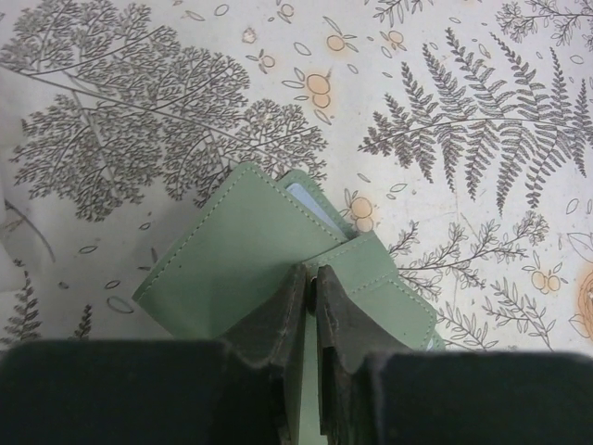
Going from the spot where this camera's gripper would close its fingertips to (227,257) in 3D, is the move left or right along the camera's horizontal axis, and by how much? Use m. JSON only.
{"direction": "left", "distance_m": 0.030}

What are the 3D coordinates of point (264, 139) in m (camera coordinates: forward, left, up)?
(0.173, 0.013, 0.035)

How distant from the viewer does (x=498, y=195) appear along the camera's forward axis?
20.3 cm

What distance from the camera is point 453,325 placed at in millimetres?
184

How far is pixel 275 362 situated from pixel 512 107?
20.9cm

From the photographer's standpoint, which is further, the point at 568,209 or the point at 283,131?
the point at 568,209

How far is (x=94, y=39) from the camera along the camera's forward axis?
6.31 inches

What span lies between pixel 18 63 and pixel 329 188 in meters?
0.128

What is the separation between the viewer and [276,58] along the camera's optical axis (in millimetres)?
180

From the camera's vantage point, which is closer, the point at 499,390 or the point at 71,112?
the point at 499,390

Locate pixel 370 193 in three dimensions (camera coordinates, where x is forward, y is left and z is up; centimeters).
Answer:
(18.3, -3.4, 1.3)

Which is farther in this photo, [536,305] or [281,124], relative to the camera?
[536,305]

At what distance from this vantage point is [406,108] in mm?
195

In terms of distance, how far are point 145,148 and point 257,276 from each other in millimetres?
67

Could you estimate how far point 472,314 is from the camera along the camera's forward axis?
188mm

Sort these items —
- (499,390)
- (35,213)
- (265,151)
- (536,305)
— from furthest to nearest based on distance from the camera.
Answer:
(536,305) → (265,151) → (35,213) → (499,390)

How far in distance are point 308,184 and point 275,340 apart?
0.103 meters

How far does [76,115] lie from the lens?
15.4 centimetres

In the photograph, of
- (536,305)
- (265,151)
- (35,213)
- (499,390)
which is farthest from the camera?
(536,305)

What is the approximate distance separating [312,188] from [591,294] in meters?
0.167

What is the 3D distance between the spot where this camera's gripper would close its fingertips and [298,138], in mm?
64

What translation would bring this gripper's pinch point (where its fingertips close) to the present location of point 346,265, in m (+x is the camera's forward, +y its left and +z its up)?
(0.007, -0.015, 0.003)

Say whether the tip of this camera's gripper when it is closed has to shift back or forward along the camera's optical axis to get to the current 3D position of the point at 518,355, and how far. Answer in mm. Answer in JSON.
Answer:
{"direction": "back", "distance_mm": 117}

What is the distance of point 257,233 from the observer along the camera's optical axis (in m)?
0.150

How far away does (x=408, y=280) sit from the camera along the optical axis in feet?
0.595

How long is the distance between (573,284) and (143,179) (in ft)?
0.720

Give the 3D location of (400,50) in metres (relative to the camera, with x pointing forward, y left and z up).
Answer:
(0.199, -0.052, 0.086)
